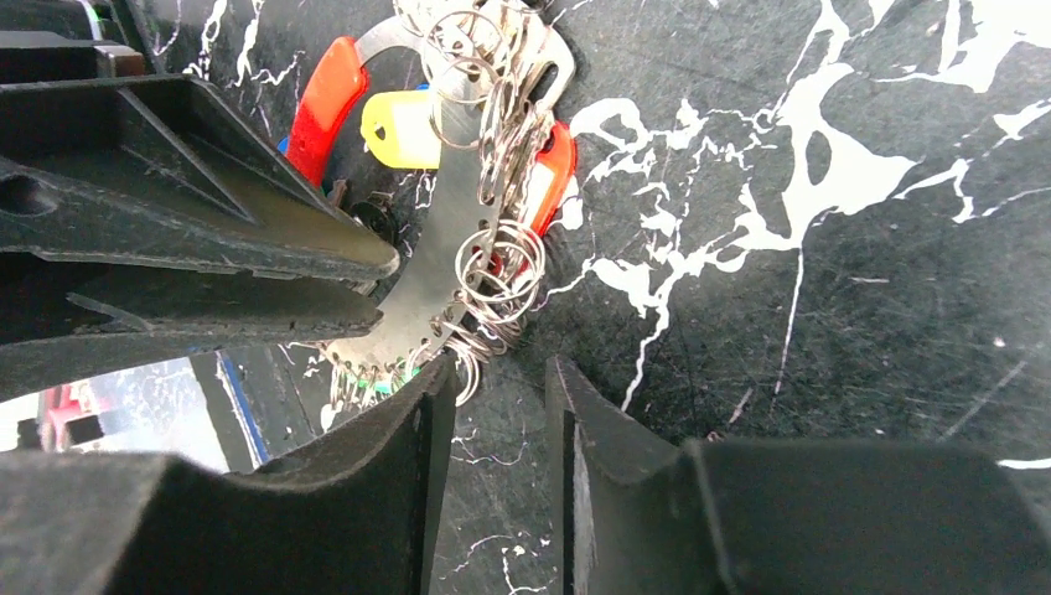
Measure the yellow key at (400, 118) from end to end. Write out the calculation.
True size ≈ 2.2 cm
Edge pixels: (400, 91), (400, 167)
Size in the image = 167 - 91 = 76 px
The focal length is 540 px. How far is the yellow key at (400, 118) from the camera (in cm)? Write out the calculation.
Depth = focal length * true size / size in the image = 540 * 2.2 / 76 = 15.6 cm
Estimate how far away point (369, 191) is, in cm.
19.9
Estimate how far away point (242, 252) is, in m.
0.130
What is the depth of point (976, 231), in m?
0.090
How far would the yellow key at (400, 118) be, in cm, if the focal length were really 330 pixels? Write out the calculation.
Depth = focal length * true size / size in the image = 330 * 2.2 / 76 = 9.6 cm
